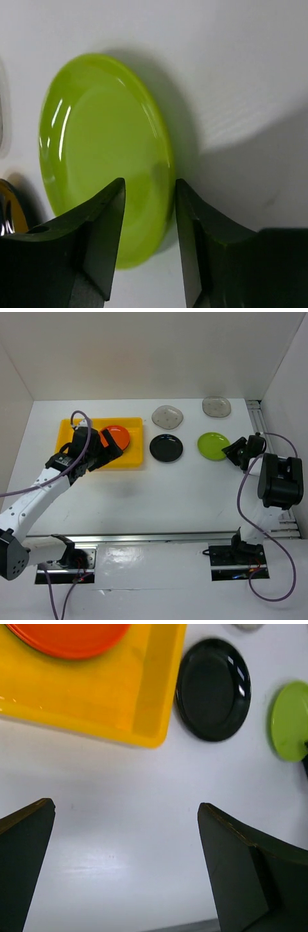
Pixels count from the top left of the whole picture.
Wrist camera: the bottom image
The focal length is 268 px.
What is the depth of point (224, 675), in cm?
41.0
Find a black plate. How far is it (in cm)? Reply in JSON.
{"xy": [213, 688], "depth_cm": 40.3}
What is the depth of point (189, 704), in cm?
38.2
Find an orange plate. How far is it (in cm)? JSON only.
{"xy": [71, 631], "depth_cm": 27.6}
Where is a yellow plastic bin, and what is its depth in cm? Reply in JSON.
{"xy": [54, 692], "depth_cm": 29.4}
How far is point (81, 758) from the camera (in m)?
0.322
